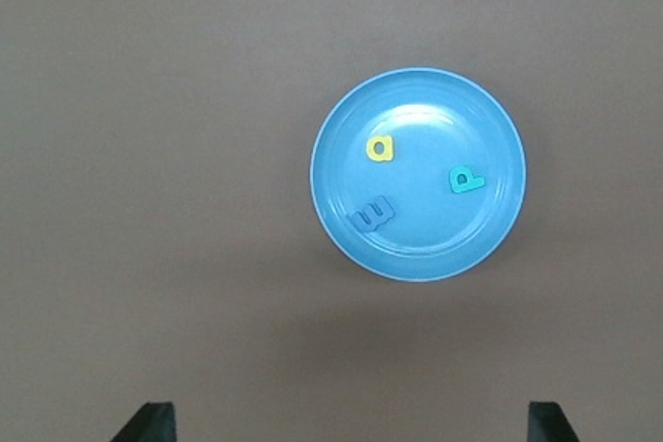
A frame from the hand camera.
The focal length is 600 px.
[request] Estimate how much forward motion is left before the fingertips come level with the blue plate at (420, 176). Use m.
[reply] 0.408 m or so.
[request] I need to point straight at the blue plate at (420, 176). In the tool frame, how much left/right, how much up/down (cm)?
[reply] Move the gripper 3.6 cm to the right and 3.9 cm up.
